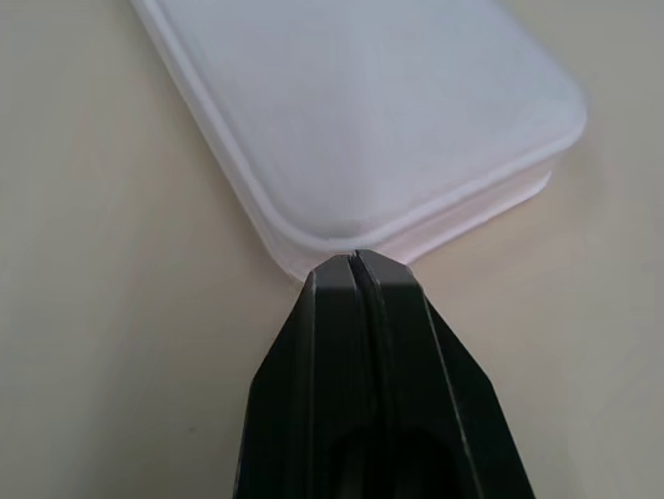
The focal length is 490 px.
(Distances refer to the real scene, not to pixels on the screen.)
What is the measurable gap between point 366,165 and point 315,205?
0.01 meters

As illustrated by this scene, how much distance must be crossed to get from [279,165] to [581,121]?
2.97 inches

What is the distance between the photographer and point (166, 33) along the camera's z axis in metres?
0.13

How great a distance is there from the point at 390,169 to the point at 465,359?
0.05 metres

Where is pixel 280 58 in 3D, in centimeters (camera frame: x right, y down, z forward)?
(-1.3, -4.8, 12.1)

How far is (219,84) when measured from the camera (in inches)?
4.58

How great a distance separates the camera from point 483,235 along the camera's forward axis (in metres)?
0.13

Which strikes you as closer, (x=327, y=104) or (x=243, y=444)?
(x=243, y=444)

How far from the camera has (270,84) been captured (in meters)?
0.12

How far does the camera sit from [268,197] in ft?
0.34

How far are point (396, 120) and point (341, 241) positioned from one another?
3.4cm

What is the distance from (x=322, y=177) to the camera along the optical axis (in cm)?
10.4

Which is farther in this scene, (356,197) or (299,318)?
(356,197)

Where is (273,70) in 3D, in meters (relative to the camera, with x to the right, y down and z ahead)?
(-0.014, -0.044, 0.118)

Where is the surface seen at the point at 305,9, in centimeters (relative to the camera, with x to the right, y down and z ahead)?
(-0.7, -6.4, 13.0)

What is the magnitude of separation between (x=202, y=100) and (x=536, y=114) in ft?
0.26

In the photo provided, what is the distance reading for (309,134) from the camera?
0.357 feet

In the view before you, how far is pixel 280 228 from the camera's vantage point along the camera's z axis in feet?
0.33

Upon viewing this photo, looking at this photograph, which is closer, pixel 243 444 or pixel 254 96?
pixel 243 444

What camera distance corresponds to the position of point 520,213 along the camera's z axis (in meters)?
0.14
